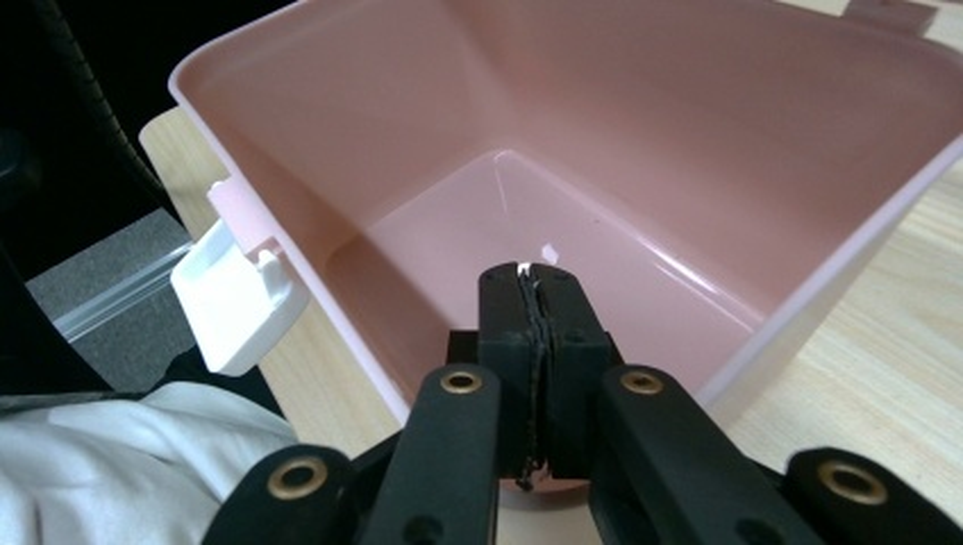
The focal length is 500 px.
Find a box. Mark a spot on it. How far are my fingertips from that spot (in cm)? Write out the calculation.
Where the fingertips would meet: at (519, 300), depth ~ 11.2 cm
Box: at (691, 148), depth ~ 20.8 cm
Forward = object depth - fingertip depth = 20.8 - 11.2 = 9.6 cm
Right of the fingertips ~ 8.0 cm
Down from the fingertips ~ -5.9 cm
Straight-line distance = sqrt(forward**2 + right**2 + down**2) = sqrt(9.6**2 + 8.0**2 + (-5.9)**2) = 13.8 cm
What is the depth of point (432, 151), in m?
0.292
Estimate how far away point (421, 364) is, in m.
0.235
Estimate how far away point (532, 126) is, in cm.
29.8
